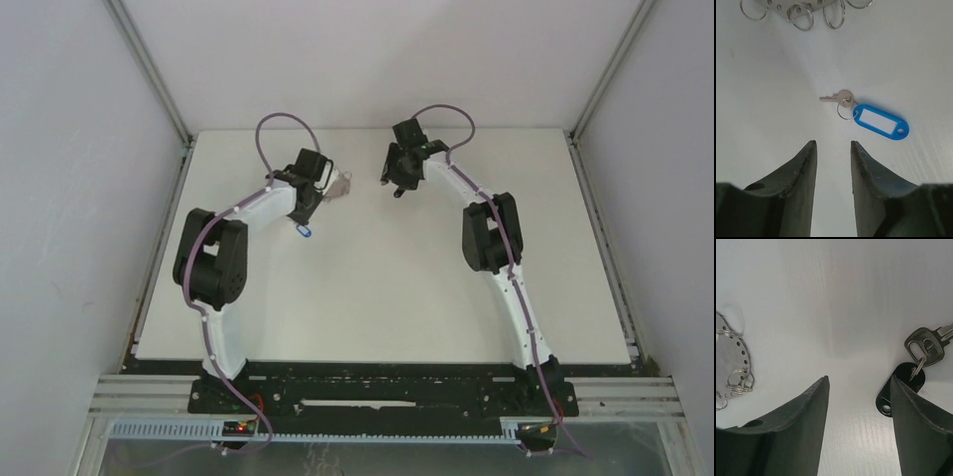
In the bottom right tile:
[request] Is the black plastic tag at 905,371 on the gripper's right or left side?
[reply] Right.
